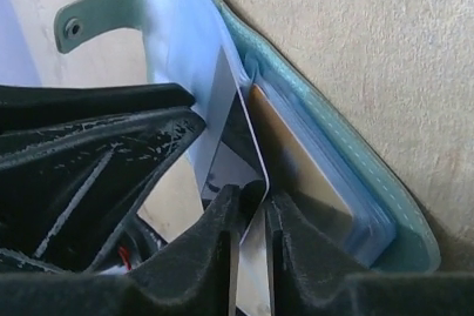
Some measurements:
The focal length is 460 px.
Assuming the camera doesn't move, which way should the holder @ (393, 207) be pushed sideways so it sits in the horizontal centre of the image?
Left.
Horizontally, relative to the orange-gold card @ (298, 165), is the holder @ (393, 207) left or right in the picture?
Right.
Going by the image alone, is the holder @ (393, 207) on the right or the left of the pale bluish-grey card @ (228, 125)?
Right.
quick one: in the image, would the pale bluish-grey card @ (228, 125) go down or up to get to the holder @ (393, 207)?
Down.
Would the fingertips undershoot the level of the pale bluish-grey card @ (228, 125) were the gripper moved 0.044 meters forward along its axis? Answer yes or no.
No.
